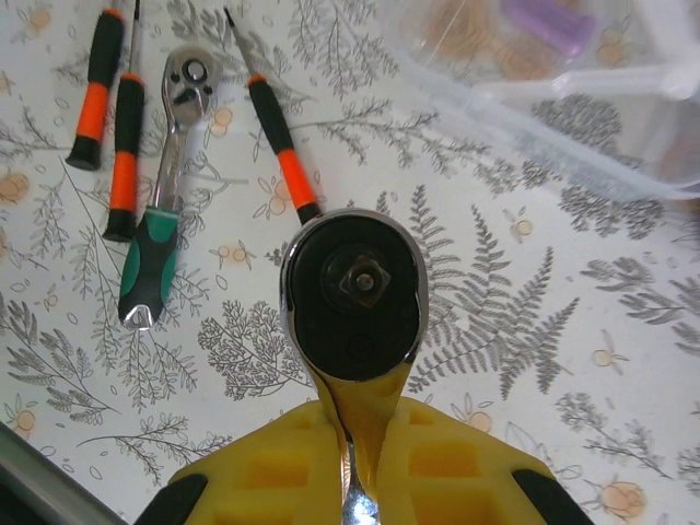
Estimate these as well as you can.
depth to the chrome ratchet wrench @ (352, 293): 7.7 cm
farther from camera (the point at (480, 149) vs the point at (394, 295)): the point at (480, 149)
distance camera to the point at (524, 469): 6.3 cm
the point at (163, 179) depth: 22.4 cm
measured depth of the point at (330, 194): 22.9 cm
